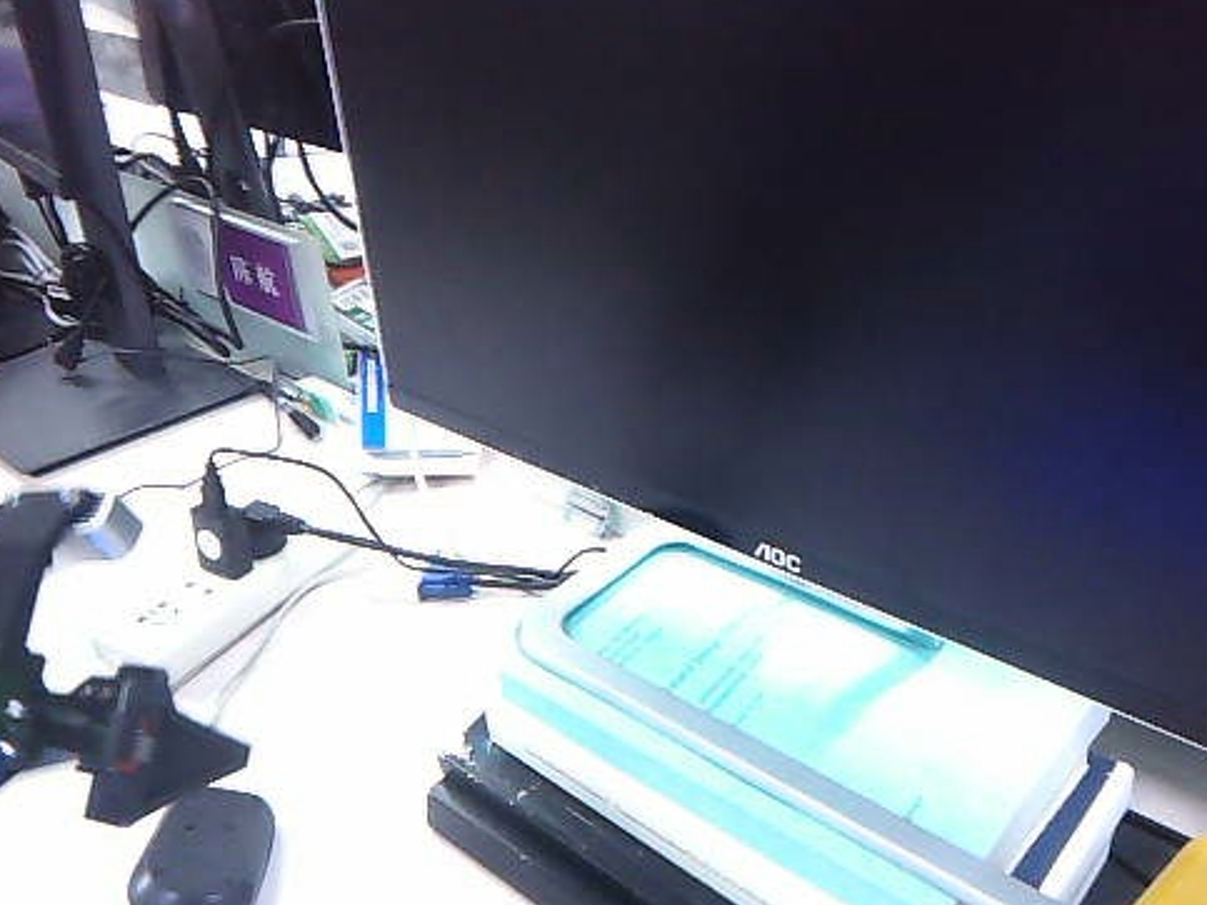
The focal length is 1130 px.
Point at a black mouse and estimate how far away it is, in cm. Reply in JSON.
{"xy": [203, 866], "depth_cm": 57.5}
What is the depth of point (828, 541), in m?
0.475
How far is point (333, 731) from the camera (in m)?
0.699
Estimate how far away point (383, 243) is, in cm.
58.3
